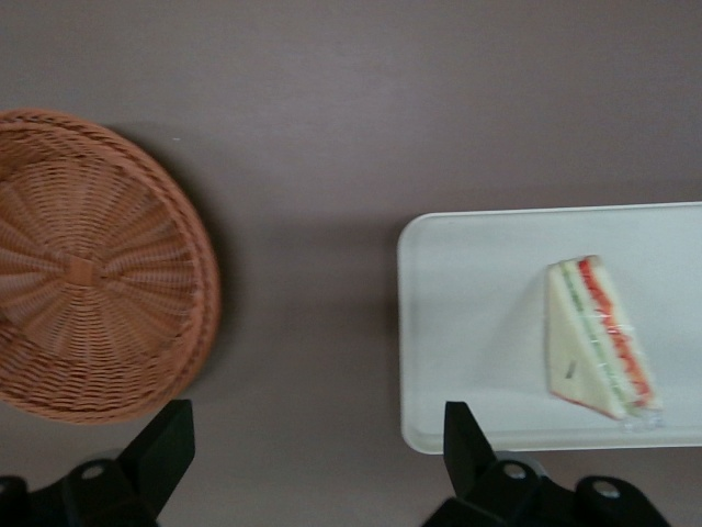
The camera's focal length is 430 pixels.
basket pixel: [89, 265]
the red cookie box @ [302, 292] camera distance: not in view
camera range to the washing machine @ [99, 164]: not in this picture
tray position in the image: [461, 331]
